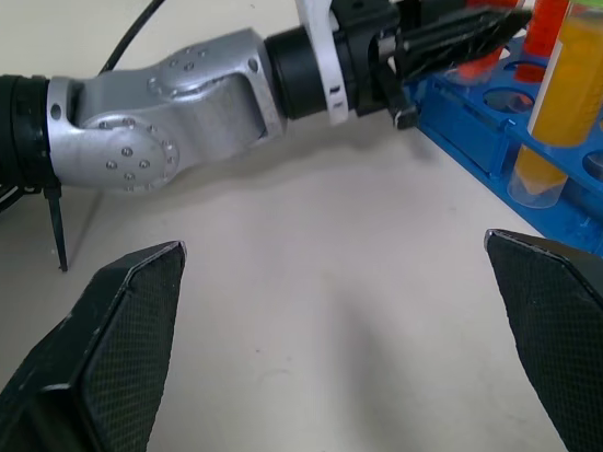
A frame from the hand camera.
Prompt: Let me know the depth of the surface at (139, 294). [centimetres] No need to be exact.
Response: ~7 cm.

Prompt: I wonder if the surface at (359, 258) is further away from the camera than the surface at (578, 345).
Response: Yes.

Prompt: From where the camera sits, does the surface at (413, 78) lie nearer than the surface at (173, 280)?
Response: No.

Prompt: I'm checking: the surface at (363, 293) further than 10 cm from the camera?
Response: Yes.

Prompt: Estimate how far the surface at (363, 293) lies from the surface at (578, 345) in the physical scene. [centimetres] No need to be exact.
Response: ~14 cm.

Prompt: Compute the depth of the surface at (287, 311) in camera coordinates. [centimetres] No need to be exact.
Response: ~21 cm.

